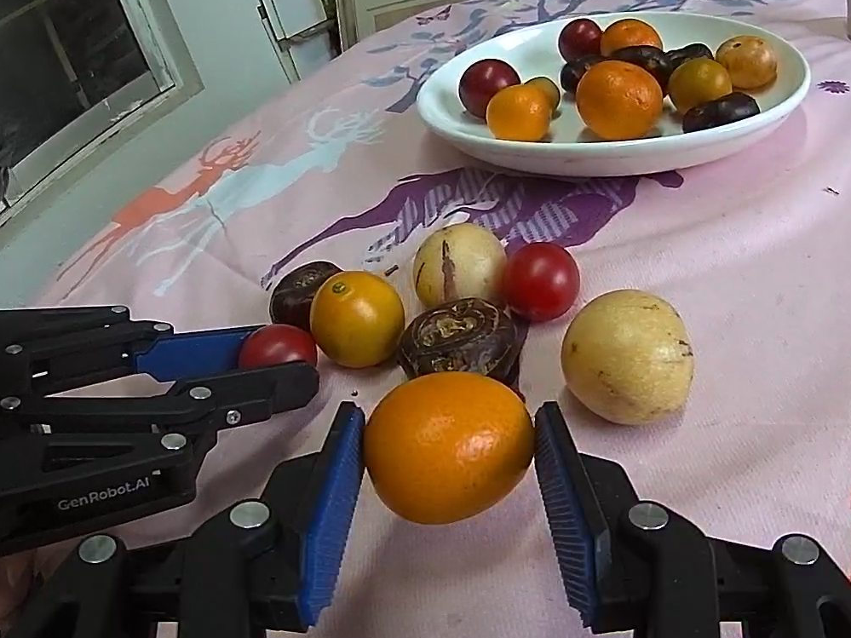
Jaw opening for the smooth orange fruit at x=445, y=439? Use a full sentence.
=> Width-wise, the smooth orange fruit at x=445, y=439 comes in at 3.9 centimeters.
distance from camera to the small red fruit at x=488, y=74? Use a full sentence.
=> The distance between the lens and the small red fruit at x=488, y=74 is 31.4 centimeters.
Given the plate and the smooth orange fruit at x=445, y=439, return the one closer to the camera. Use a full sentence.
=> Comparing the plate and the smooth orange fruit at x=445, y=439, the smaller distance from the camera belongs to the smooth orange fruit.
